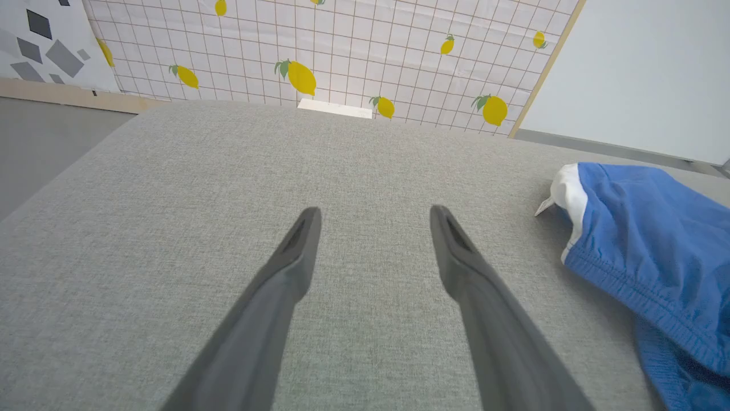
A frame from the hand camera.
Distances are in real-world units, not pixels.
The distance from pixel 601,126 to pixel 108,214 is 144.6 cm.
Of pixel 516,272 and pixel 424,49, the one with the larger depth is pixel 424,49.
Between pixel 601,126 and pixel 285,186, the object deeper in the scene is pixel 601,126.
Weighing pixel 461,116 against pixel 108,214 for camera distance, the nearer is pixel 108,214.
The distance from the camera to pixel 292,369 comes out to 14.1 cm.
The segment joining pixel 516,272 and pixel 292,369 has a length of 16.3 cm.
